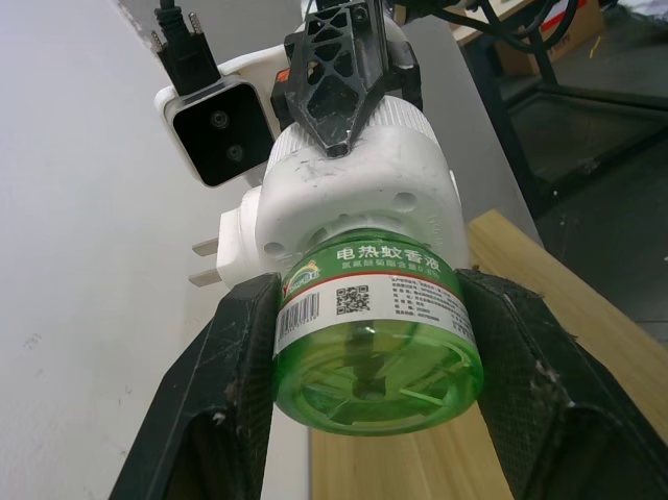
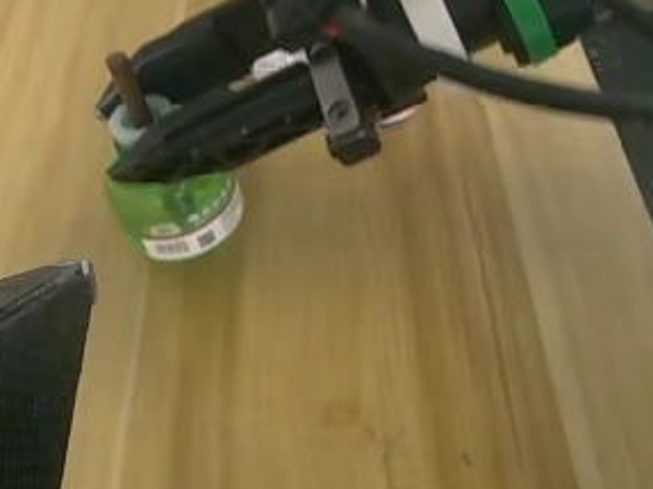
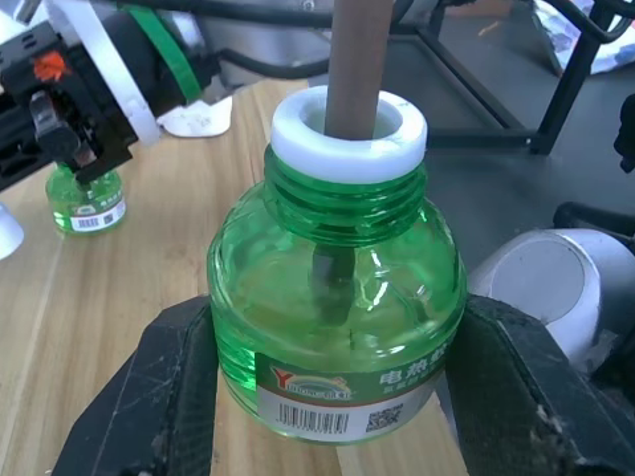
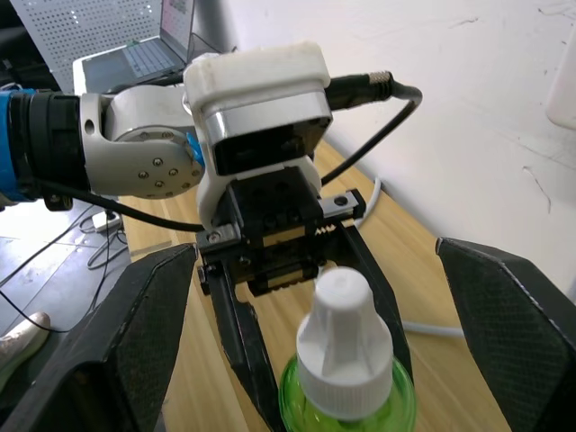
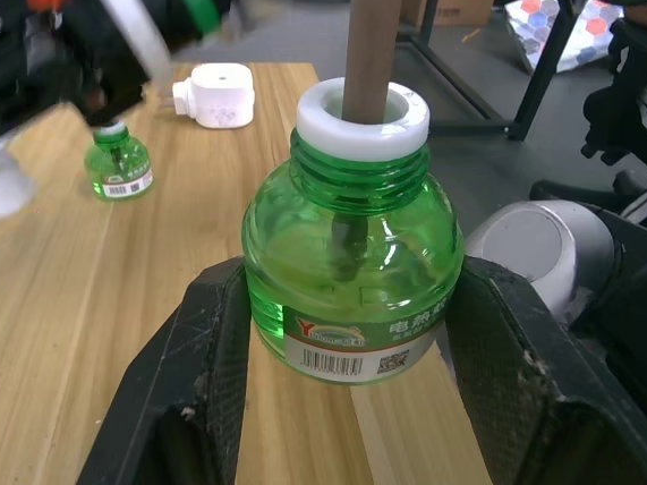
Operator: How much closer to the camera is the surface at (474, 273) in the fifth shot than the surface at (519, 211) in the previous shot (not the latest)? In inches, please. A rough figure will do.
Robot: 8 inches
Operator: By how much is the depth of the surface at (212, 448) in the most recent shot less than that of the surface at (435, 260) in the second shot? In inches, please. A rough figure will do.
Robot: 10 inches
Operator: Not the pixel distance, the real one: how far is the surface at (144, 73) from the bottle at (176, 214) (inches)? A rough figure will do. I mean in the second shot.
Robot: Around 2 inches
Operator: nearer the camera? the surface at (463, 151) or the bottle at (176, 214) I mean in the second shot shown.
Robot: The bottle at (176, 214)
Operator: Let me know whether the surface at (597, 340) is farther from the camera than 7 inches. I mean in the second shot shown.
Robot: Yes
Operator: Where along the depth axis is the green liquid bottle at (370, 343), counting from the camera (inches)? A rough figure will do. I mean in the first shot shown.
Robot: Around 3 inches
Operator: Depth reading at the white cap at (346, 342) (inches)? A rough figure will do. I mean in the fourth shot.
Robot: Around 3 inches
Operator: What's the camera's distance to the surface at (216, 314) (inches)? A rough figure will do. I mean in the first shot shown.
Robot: Around 3 inches
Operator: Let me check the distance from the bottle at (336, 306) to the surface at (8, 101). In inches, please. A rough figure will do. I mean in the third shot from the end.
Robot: Around 7 inches
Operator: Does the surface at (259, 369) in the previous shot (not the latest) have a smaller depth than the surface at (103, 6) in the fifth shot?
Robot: Yes
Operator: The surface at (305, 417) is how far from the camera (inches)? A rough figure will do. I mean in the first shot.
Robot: Around 3 inches
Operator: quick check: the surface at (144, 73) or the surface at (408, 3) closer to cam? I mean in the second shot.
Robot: The surface at (408, 3)
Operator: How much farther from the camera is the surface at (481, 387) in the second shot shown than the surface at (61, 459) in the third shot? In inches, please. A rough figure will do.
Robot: 9 inches
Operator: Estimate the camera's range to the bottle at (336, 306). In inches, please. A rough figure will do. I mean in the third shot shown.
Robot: Around 3 inches
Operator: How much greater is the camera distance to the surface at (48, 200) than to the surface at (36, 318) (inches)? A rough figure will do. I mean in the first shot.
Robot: Around 2 inches
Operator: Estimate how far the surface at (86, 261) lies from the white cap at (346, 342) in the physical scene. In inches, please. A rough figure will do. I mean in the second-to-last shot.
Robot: Around 54 inches
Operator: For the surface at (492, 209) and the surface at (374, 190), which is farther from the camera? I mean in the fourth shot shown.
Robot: The surface at (374, 190)
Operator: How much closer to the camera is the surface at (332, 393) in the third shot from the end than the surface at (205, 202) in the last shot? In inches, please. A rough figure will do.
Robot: 9 inches
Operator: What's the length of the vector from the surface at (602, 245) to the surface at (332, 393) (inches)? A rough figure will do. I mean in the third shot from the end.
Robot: Around 11 inches
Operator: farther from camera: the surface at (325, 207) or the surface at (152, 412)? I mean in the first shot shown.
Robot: The surface at (325, 207)
